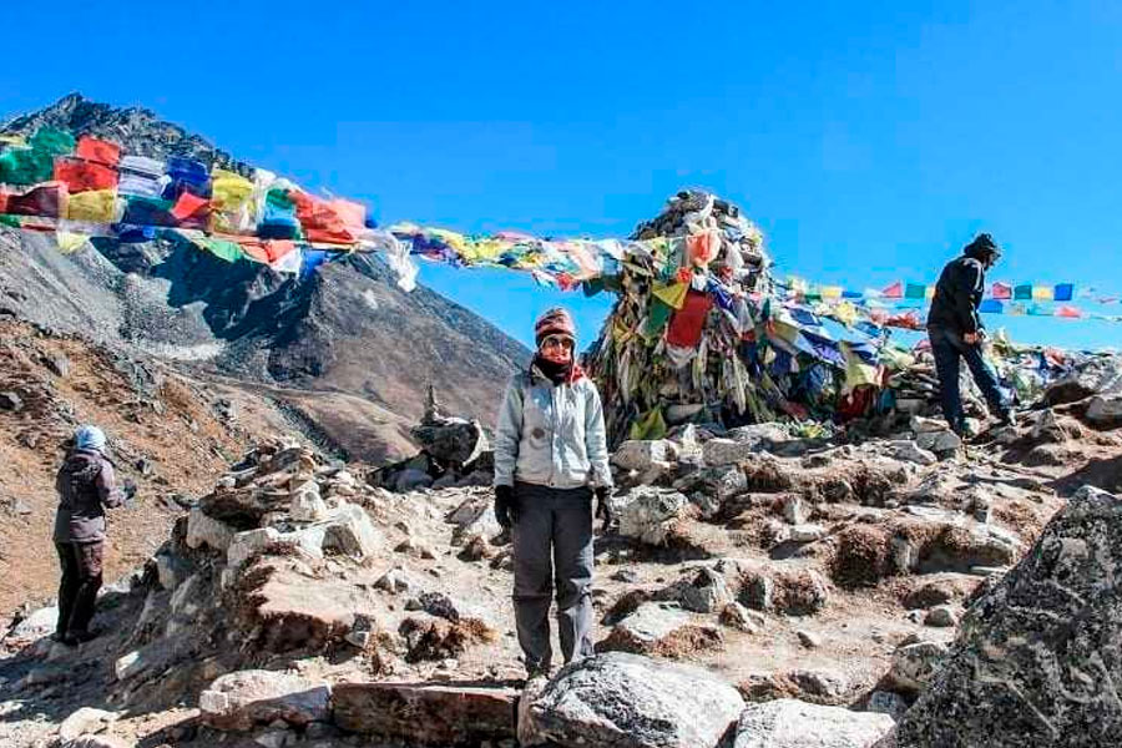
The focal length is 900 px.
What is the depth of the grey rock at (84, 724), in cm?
453.9
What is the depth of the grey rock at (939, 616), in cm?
469.5
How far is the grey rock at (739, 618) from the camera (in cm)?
477.0
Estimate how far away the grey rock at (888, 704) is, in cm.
339.5
